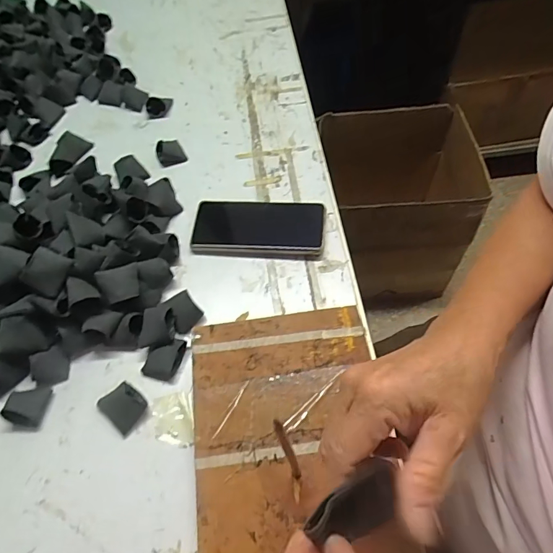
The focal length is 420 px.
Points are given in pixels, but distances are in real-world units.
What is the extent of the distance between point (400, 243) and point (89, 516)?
0.861 meters

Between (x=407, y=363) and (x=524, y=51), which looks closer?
(x=407, y=363)

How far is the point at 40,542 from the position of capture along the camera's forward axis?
357 millimetres

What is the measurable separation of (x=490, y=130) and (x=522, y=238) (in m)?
1.223

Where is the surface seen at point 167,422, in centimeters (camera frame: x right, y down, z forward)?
(-10.6, 14.2, 40.5)

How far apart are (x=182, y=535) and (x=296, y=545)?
0.615ft

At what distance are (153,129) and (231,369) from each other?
1.340 ft

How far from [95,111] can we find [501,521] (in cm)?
73.3

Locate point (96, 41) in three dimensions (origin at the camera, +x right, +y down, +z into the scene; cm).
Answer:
(-32.4, -42.3, 74.5)

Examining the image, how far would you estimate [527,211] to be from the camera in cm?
32.2

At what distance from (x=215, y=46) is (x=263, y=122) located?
224mm

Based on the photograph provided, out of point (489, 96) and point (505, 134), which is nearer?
point (489, 96)

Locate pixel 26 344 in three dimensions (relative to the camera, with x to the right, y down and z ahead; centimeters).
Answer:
(-25.5, 6.9, 42.1)

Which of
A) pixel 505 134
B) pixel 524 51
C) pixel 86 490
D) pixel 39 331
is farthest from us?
pixel 505 134

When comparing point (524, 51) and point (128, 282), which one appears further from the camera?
point (524, 51)

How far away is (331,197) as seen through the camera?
21.61 inches

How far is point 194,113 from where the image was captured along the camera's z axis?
2.142 ft

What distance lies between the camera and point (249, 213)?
53.2 centimetres

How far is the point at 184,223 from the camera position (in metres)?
0.537

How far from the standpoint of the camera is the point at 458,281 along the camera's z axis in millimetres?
1336

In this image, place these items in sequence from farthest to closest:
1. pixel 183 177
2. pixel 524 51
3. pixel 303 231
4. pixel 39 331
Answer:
pixel 524 51 → pixel 183 177 → pixel 303 231 → pixel 39 331

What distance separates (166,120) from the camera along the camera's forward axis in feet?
2.112

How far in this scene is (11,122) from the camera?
0.634 m
